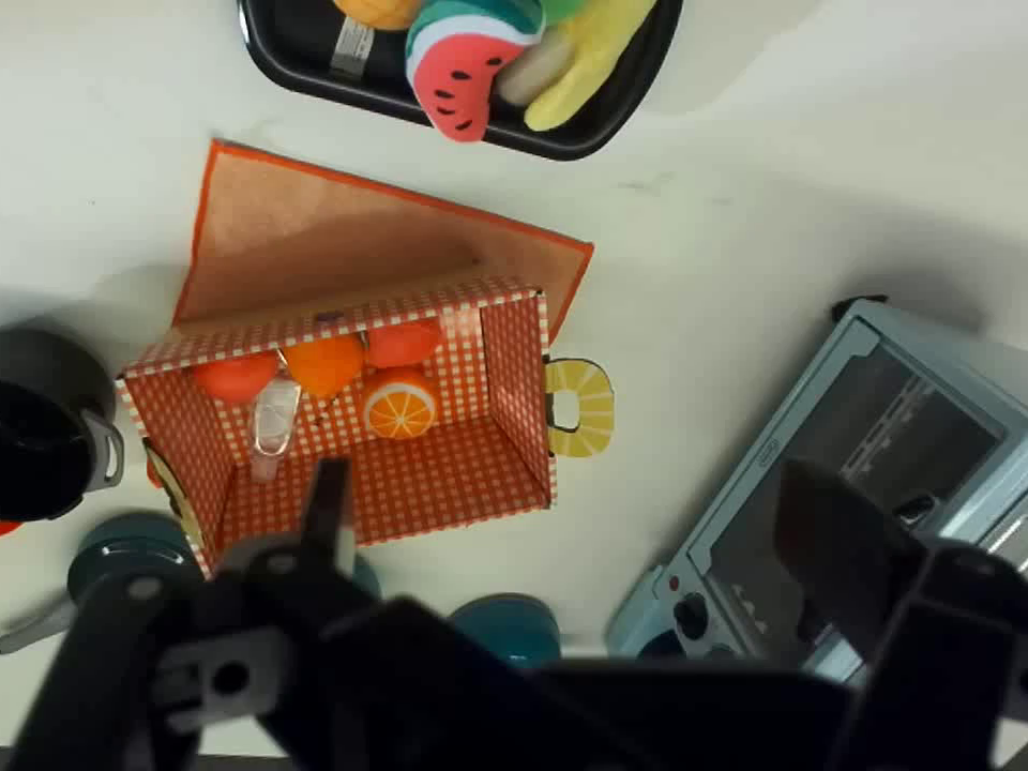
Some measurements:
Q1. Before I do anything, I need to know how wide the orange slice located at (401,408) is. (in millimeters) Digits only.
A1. 54

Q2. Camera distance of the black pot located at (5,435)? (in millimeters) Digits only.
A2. 579

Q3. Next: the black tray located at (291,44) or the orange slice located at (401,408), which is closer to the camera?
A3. black tray

